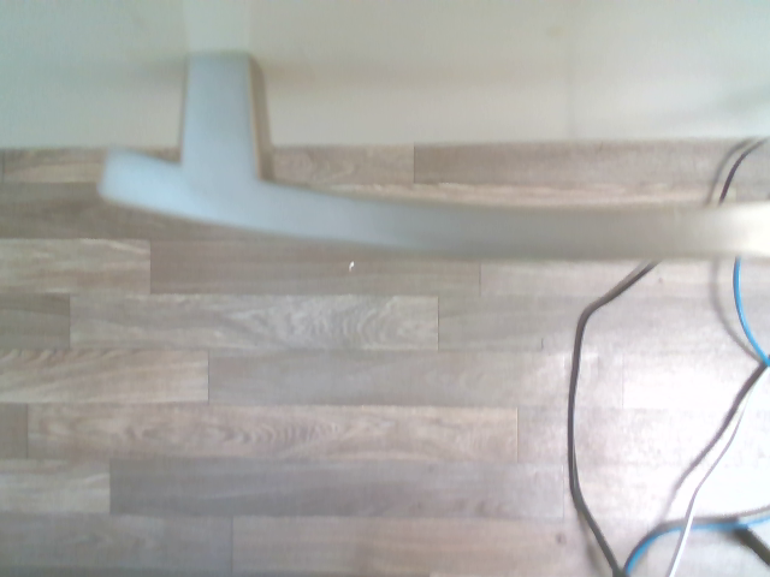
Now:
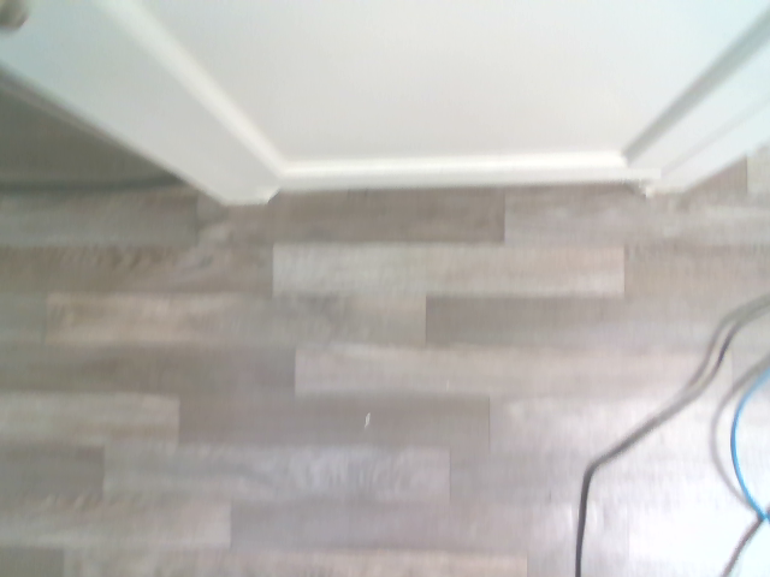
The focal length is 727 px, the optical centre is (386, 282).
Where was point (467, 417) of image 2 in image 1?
[457, 263]
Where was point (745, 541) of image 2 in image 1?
[747, 390]
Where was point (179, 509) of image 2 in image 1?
[152, 361]
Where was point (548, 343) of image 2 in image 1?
[543, 184]
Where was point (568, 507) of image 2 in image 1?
[561, 356]
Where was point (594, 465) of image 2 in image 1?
[589, 312]
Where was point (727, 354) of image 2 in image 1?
[731, 188]
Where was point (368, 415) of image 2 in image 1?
[352, 262]
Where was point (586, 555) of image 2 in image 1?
[579, 404]
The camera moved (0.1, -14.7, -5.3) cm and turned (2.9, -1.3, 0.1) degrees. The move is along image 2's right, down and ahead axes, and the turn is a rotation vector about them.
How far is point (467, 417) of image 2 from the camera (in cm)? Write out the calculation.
Match in image 1: (457, 263)
Lens distortion: small
Corrected for the turn = (457, 263) rotated by (-2.9, 1.3, -0.1) degrees = (474, 300)
Disparity in y = 300 - 417 = -117 px
Pixels from centre = 300 - 282 = 18 px
Depth = (focal length * move down - pixels from centre * move ahead) / disparity = (727 * (-14.7) - 18 * (-5.3)) / (-117) = (-10686.9 - (-95.4)) / (-117) = -10591.5 / (-117) = 90.5 cm
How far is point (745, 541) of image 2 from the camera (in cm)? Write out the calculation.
Match in image 1: (747, 390)
Lens distortion: small
Corrected for the turn = (747, 390) rotated by (-2.9, 1.3, -0.1) degrees = (771, 429)
Disparity in y = 429 - 541 = -112 px
Pixels from centre = 429 - 282 = 147 px
Depth = (focal length * move down - pixels from centre * move ahead) / disparity = (727 * (-14.7) - 147 * (-5.3)) / (-112) = (-10686.9 - (-779.1)) / (-112) = -9907.8 / (-112) = 88.5 cm
